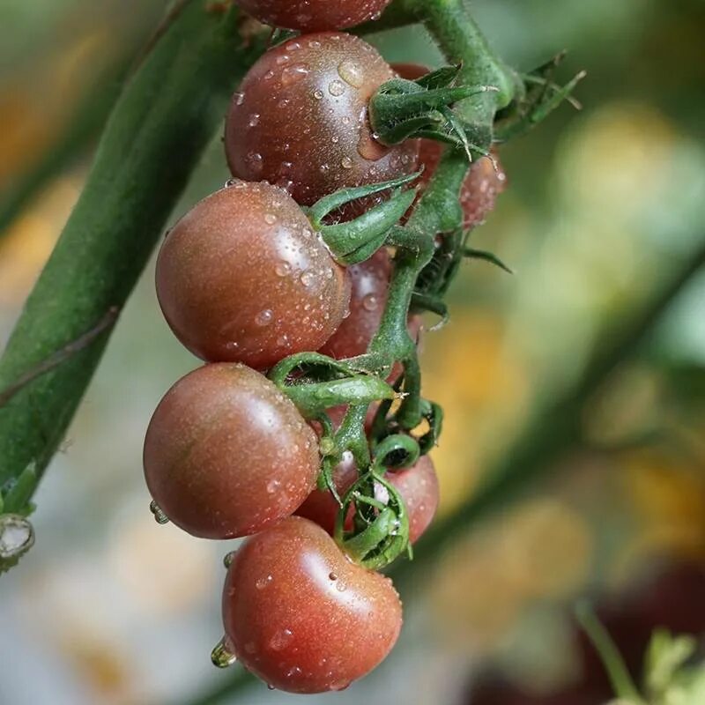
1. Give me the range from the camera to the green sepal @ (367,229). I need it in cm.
Roughly 21.5 centimeters
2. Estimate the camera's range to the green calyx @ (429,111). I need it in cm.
Roughly 22.0 centimeters
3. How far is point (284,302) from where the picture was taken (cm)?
Roughly 21.3 centimeters
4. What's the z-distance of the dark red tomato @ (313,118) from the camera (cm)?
Roughly 22.4 centimeters
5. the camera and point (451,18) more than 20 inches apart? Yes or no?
No
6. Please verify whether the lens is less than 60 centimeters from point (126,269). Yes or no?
Yes
